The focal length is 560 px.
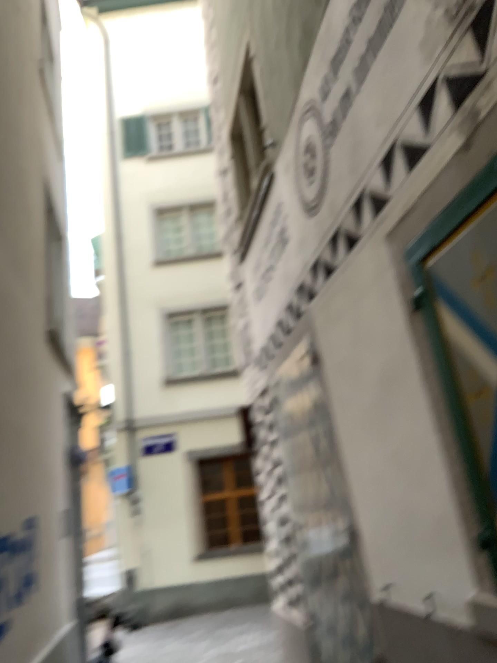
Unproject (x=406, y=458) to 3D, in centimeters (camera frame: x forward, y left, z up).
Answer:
(274, -77, -63)

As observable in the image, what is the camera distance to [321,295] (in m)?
3.76

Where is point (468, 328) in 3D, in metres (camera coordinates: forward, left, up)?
(2.15, -0.84, 0.00)

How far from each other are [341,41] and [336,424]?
2237mm

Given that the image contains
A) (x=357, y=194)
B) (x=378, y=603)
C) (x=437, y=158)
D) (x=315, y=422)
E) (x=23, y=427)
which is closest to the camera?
(x=437, y=158)

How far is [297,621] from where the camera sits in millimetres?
4703

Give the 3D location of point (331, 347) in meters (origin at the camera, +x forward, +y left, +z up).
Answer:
(3.61, -0.53, -0.11)

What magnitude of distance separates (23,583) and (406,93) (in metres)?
3.78

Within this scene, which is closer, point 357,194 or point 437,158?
point 437,158

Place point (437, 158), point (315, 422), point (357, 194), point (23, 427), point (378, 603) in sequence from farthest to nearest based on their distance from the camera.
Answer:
point (23, 427)
point (315, 422)
point (378, 603)
point (357, 194)
point (437, 158)

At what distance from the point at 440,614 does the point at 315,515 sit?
1.67 metres

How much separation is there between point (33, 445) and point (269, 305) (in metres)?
2.25

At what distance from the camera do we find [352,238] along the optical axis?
319 centimetres

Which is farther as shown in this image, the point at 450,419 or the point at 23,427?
the point at 23,427

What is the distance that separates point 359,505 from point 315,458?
75cm

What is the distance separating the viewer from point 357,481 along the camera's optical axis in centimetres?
336

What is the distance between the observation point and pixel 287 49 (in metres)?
4.01

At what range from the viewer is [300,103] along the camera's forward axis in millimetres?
3727

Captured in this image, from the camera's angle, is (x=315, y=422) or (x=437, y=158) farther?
(x=315, y=422)

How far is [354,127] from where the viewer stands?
9.64 feet

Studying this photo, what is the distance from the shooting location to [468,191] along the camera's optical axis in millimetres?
2076

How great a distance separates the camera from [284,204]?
4.32 meters

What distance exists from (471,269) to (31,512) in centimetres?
365
